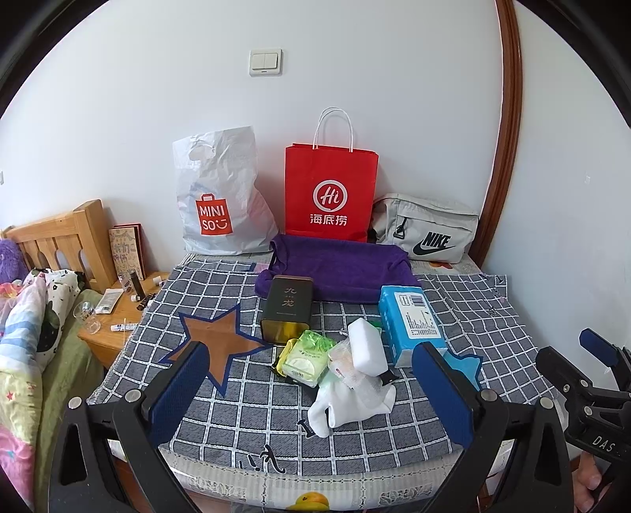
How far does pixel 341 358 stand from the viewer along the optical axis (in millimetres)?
328

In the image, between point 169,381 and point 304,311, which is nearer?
point 169,381

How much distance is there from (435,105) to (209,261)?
2.631ft

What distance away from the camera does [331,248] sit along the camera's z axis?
64.6 centimetres

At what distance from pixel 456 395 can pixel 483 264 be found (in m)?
0.959

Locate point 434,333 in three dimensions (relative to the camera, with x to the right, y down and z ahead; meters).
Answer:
(0.207, 0.100, 0.366)

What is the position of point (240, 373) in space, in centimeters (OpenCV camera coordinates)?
(-11.1, 15.5, 34.6)

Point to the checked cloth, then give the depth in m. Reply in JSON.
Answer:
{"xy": [244, 410], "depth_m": 0.297}

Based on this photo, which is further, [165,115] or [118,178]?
[118,178]

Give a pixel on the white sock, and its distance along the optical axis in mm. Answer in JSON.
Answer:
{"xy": [346, 402], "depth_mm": 293}

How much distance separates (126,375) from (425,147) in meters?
0.929

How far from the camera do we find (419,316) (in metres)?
0.397

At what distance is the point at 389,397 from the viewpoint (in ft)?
1.027

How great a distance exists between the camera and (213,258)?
0.596 m

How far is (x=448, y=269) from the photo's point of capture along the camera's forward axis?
25.33 inches

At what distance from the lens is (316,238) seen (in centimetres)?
64.6

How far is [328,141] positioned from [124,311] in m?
0.834

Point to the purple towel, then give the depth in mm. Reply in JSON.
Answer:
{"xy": [339, 272], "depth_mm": 583}

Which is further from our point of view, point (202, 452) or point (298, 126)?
point (298, 126)

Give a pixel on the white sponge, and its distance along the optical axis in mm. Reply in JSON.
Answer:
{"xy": [368, 347], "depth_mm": 326}

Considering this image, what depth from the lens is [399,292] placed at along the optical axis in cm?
44.8
